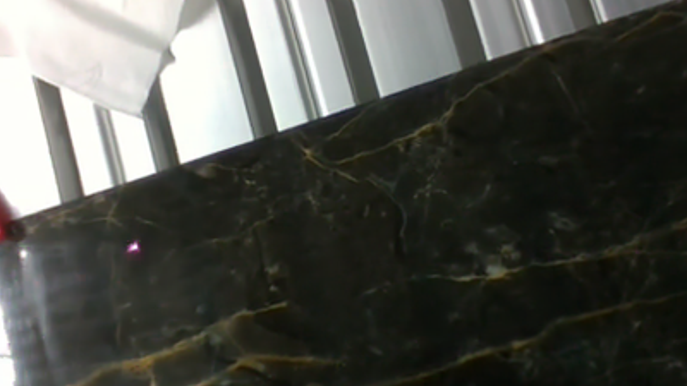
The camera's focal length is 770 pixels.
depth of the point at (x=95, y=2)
That's 29.8 cm.

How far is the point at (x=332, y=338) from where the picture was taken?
Around 27.2 cm.

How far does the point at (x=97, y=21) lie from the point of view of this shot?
The depth is 29.8 cm.

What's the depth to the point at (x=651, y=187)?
I'd say 26.0 cm.

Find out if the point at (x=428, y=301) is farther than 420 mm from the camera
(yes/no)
no

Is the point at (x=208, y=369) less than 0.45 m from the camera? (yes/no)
yes

